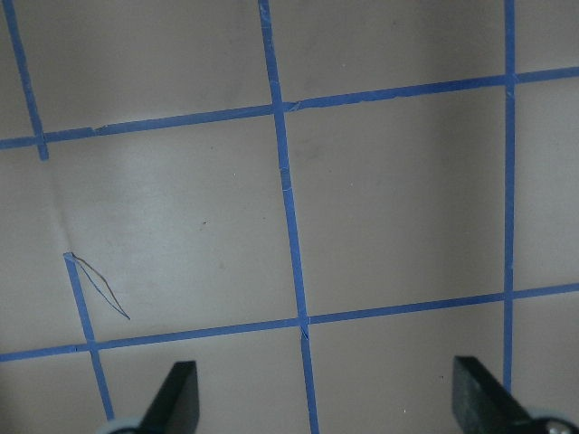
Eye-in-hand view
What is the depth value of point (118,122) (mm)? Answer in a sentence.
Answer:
It's roughly 430 millimeters from the lens.
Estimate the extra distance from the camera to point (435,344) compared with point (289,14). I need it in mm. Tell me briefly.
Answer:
by 91 millimeters
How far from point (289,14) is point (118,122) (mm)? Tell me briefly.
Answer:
About 204 millimeters, straight-line.
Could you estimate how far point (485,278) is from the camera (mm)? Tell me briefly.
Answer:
Close to 483 millimeters.
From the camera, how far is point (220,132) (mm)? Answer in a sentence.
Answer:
It's about 435 millimeters away.
